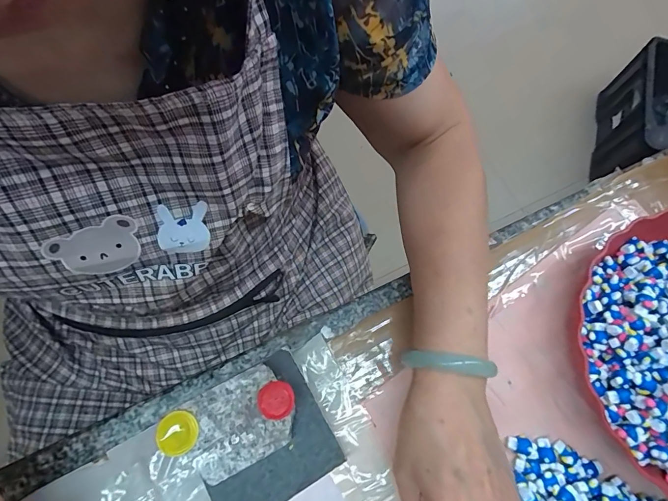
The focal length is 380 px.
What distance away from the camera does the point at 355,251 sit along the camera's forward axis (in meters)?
0.460

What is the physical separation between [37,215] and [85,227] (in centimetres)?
2.4

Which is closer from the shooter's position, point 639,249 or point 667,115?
point 639,249

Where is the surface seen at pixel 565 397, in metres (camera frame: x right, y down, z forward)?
(0.202, 0.128, 0.333)

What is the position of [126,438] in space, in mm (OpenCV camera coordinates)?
(-167, 152, 308)

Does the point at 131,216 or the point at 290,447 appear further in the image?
the point at 290,447

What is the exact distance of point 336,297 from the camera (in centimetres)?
42.8

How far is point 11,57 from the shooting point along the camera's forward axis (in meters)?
0.171

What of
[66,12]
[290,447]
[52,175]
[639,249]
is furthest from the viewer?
[639,249]

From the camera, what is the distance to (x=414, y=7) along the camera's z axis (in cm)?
23.7

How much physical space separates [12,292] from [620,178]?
55.1 cm

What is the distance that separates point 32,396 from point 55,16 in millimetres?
396

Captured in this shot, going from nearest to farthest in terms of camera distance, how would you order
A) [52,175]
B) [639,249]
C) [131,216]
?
1. [52,175]
2. [131,216]
3. [639,249]

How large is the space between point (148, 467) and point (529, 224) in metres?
0.409

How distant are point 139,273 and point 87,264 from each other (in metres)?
0.033

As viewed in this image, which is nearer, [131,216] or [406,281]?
[131,216]

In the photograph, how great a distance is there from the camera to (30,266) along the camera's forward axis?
9.07 inches

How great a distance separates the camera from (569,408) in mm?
330

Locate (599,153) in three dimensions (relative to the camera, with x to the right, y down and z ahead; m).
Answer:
(0.925, -0.338, 1.330)

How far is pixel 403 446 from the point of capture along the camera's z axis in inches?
10.25

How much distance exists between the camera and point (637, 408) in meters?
0.296

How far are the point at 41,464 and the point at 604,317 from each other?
0.474 m

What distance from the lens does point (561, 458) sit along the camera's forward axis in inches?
12.16
